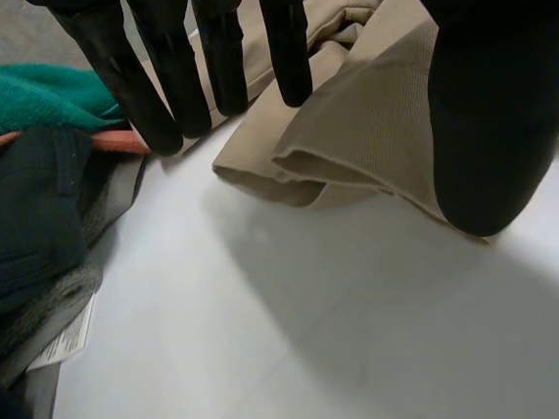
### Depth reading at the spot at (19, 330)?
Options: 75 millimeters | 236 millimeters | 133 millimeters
236 millimeters

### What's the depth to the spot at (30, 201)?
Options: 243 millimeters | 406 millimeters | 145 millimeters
243 millimeters

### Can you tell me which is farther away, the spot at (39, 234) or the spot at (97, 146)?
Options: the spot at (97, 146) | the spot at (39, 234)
the spot at (97, 146)

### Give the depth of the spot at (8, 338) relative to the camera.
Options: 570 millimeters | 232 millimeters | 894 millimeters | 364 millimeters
232 millimeters

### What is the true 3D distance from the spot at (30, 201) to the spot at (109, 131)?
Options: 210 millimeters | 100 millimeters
100 millimeters

